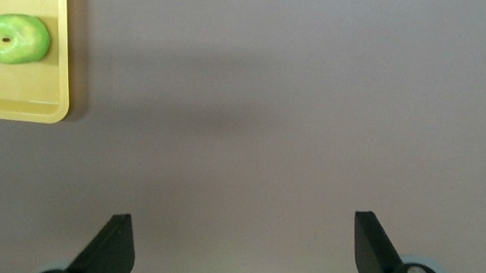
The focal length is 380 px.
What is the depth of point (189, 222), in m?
0.661
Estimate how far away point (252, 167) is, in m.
0.634
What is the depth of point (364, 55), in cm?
58.7
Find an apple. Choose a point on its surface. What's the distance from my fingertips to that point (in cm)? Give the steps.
Where the fingertips would meet: pixel (244, 219), depth ≈ 16.4 cm
Apple: pixel (17, 39), depth ≈ 53.7 cm
Ahead = object depth − fingertip depth = 53.7 − 16.4 = 37.3 cm
Right of the fingertips ≈ -35.1 cm
Down from the fingertips ≈ -12.1 cm
Straight-line distance = √(ahead² + right² + down²) = √(37.3² + (-35.1)² + (-12.1)²) = 52.6 cm
